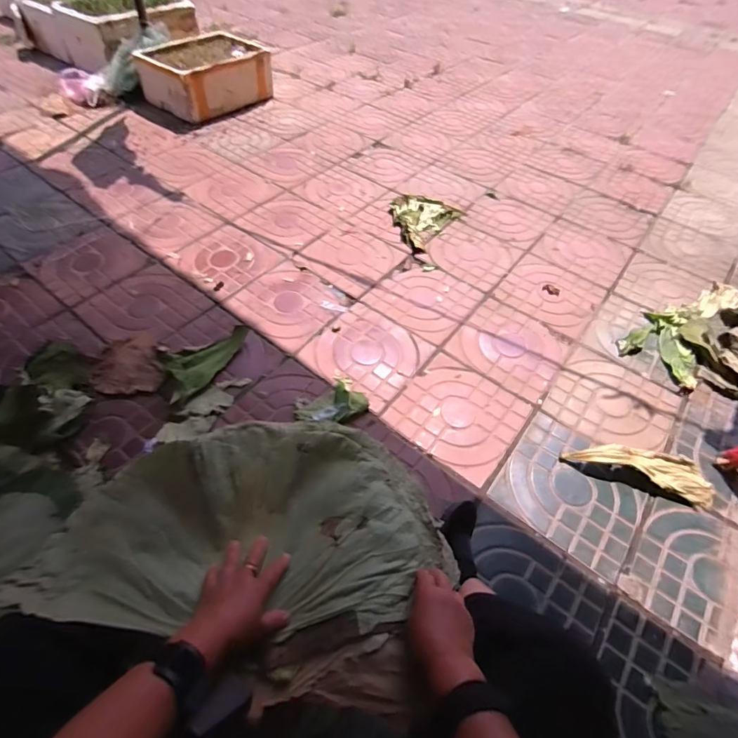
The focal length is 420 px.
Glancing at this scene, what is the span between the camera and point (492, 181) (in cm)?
204.5

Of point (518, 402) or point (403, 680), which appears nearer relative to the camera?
point (403, 680)

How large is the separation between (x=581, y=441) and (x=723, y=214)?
1475 mm

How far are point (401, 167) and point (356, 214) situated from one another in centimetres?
50.0

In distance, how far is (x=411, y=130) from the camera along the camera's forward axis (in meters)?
2.40

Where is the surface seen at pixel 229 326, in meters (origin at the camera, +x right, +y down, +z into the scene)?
(-0.463, -0.143, 1.384)

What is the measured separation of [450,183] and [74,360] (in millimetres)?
1716

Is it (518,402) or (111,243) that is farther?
(111,243)

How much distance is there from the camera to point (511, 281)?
149.5 cm

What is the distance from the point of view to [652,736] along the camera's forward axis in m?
0.76

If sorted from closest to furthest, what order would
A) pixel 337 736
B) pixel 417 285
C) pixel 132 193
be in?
pixel 337 736 → pixel 417 285 → pixel 132 193

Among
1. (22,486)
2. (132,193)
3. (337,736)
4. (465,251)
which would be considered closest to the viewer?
(337,736)

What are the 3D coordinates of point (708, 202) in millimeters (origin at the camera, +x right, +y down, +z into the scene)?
(1492, -735, 1877)

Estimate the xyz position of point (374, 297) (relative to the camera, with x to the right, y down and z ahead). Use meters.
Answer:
(0.018, -0.250, 1.451)

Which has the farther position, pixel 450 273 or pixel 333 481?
pixel 450 273

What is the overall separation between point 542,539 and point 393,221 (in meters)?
1.27

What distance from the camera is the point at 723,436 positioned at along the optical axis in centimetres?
110.0

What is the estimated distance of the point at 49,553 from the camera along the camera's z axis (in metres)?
0.57

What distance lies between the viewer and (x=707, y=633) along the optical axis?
2.772 ft

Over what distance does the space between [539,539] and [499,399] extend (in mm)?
369

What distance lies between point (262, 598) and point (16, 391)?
41.38 inches

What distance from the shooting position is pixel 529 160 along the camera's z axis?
216.0 centimetres

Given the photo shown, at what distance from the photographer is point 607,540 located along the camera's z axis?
3.101 ft
